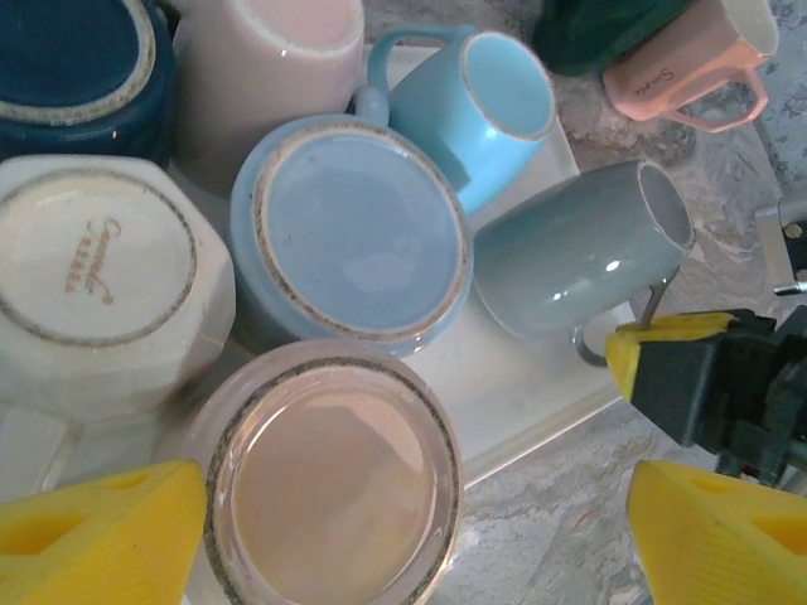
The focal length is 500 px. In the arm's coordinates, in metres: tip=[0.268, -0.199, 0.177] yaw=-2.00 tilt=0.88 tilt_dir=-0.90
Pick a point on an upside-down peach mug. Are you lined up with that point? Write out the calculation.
Upside-down peach mug: at (330, 485)
Spot straight below the gripper: (334, 482)
Error right in the picture ≈ -0.001 m
Error up in the picture ≈ -0.002 m
Picture right, in the arm's axes = (cos(yaw), sin(yaw)) = (cos(-2.00), sin(-2.00)) = (-0.416, -0.909)
Picture up, in the arm's axes = (-sin(yaw), cos(yaw)) = (0.909, -0.416)
Move = error right × picture right + error up × picture up = -0.001 × (-0.416, -0.909) + (-0.002) × (0.909, -0.416) = (-0.001, 0.002) m
New position = tip + move = (0.268, -0.199) + (-0.001, 0.002) = (0.267, -0.197) m
Length of the move = √((-0.001)² + 0.002²) = 0.002 m
Lined up (within 0.02 m)? 0.002 < 0.02, so yes
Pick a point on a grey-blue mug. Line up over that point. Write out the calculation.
Grey-blue mug: at (573, 260)
Spot straight below the gripper: (334, 482)
Error right in the picture ≈ 0.129 m
Error up in the picture ≈ 0.100 m
Picture right, in the arm's axes = (cos(yaw), sin(yaw)) = (cos(-2.00), sin(-2.00)) = (-0.416, -0.909)
Picture up, in the arm's axes = (-sin(yaw), cos(yaw)) = (0.909, -0.416)
Move = error right × picture right + error up × picture up = 0.129 × (-0.416, -0.909) + 0.100 × (0.909, -0.416) = (0.037, -0.159) m
New position = tip + move = (0.268, -0.199) + (0.037, -0.159) = (0.305, -0.358) m
Length of the move = √(0.037² + (-0.159)²) = 0.163 m
Lined up already (within 0.02 m)? 0.163 ≥ 0.02, so no
